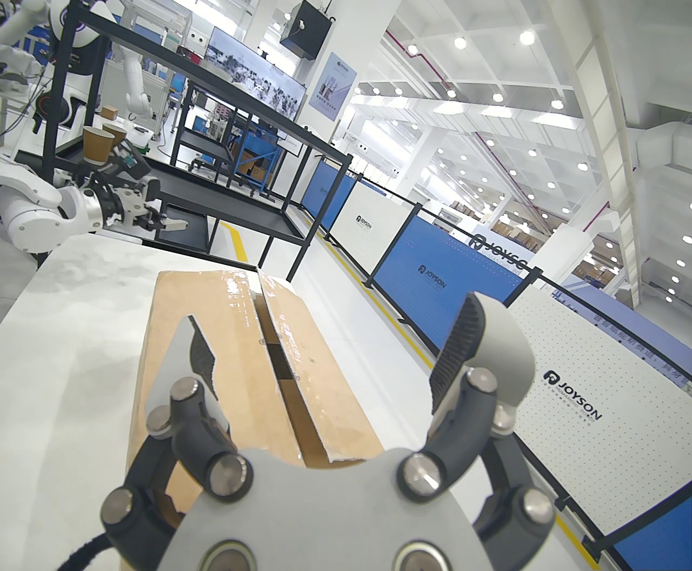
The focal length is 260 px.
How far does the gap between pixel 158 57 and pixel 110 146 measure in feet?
0.870

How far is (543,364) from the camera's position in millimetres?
1841

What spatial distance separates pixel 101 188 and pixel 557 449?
2594 millimetres

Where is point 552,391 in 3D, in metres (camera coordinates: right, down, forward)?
(1.507, 0.716, 1.771)

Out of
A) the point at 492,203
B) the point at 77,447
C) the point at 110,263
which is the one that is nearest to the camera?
the point at 77,447

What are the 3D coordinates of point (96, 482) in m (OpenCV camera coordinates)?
(-0.267, 0.212, 0.272)

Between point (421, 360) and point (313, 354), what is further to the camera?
point (421, 360)

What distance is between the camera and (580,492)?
1526mm

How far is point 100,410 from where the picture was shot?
1.092 ft

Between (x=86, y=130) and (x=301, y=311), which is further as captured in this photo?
(x=86, y=130)

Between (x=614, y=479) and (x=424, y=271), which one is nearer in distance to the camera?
(x=614, y=479)

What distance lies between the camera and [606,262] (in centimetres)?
497.9

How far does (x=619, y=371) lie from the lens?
1502 millimetres

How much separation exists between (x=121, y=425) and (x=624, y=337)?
2.448 meters

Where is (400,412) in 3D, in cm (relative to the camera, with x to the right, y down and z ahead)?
(39.4, 78.2, 165.0)

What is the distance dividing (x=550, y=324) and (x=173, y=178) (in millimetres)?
2410

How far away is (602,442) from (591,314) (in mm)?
804

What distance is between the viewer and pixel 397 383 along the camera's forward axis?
189.3cm

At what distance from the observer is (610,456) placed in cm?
145.3

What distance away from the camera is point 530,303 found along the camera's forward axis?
1974 mm

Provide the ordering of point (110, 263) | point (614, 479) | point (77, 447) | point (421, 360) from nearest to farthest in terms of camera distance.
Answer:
1. point (77, 447)
2. point (110, 263)
3. point (614, 479)
4. point (421, 360)

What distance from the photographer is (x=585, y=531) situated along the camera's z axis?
4.786ft

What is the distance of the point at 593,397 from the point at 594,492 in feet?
1.882
